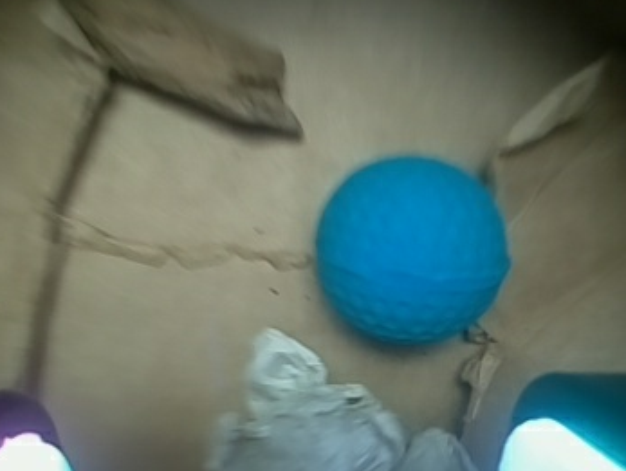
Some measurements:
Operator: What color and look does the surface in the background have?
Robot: tan, like cardboard
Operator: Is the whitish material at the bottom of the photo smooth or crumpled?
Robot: crumpled
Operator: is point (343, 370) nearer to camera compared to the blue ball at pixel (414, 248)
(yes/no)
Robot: no
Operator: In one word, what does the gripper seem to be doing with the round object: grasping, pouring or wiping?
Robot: grasping
